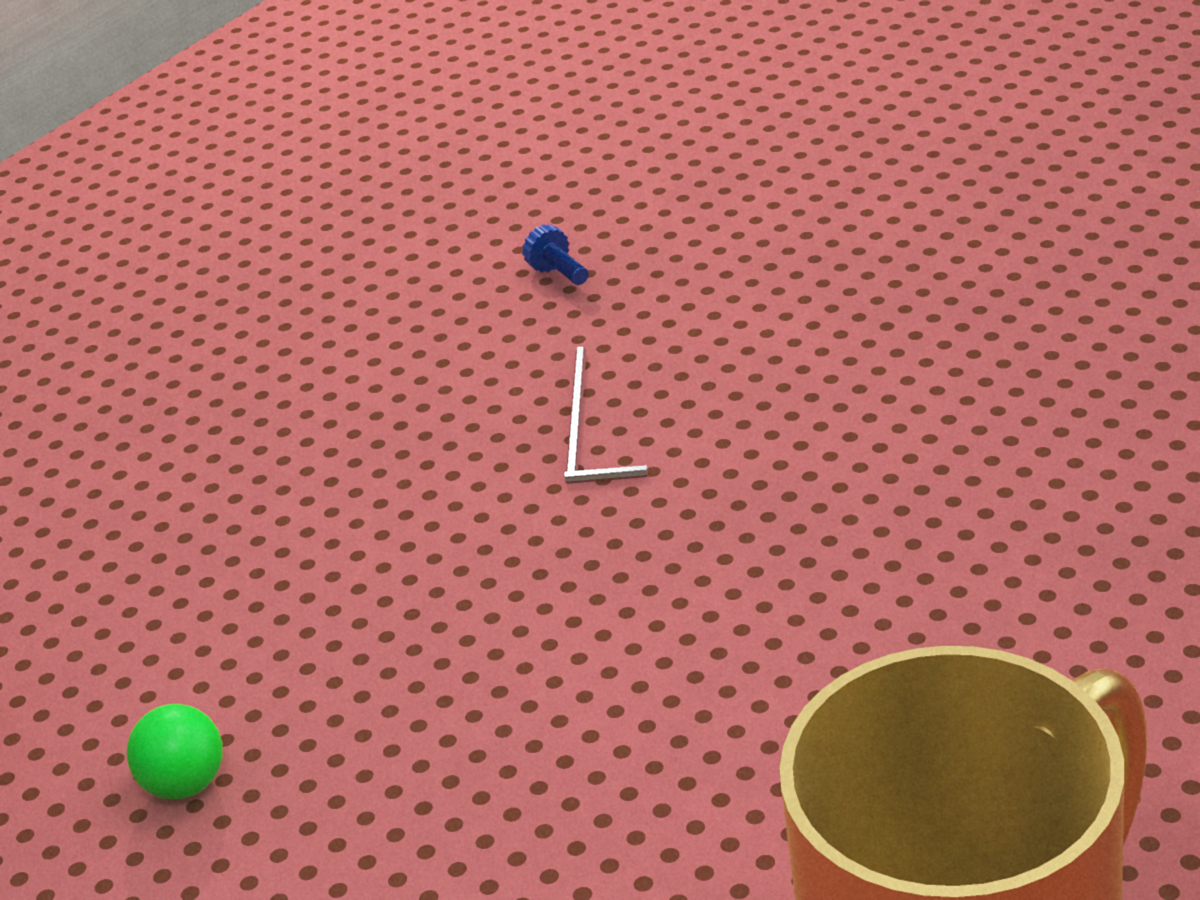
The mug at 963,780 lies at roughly 560 millimetres from the camera.
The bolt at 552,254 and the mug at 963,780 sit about 381 millimetres from each other.
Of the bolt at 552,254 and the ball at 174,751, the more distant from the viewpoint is the bolt.
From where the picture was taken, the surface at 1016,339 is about 819 millimetres away.
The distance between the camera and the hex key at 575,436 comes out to 803 millimetres.
